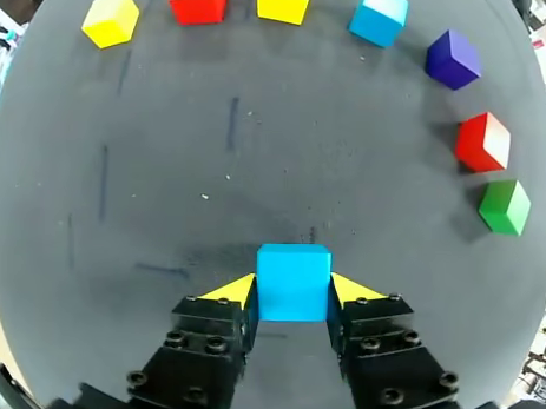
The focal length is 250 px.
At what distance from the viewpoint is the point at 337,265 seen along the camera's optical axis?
136 mm

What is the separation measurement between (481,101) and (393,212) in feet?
0.44

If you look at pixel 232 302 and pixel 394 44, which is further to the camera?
pixel 394 44

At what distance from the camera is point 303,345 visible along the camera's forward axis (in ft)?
0.45

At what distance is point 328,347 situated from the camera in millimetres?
136

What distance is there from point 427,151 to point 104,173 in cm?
21.0

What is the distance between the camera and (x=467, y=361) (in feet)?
0.46

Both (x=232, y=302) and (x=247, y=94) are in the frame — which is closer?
(x=232, y=302)

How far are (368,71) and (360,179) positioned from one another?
0.07 metres

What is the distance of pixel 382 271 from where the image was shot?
0.449ft

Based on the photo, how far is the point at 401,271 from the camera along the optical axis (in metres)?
0.14

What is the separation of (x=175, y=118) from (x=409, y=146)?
14.6 cm

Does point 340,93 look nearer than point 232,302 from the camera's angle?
No

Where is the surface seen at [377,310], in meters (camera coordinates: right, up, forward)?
(0.034, -0.036, 0.072)

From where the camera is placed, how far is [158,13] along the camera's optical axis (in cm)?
13.1

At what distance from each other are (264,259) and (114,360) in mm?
155

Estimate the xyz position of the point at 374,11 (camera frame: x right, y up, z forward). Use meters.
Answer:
(0.060, 0.116, 0.107)

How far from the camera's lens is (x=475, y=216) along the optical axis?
13.9 centimetres

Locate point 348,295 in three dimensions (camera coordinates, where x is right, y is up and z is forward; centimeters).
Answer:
(2.8, -3.5, 8.6)

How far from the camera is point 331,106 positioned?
0.444 feet

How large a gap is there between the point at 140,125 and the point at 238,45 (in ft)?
0.26
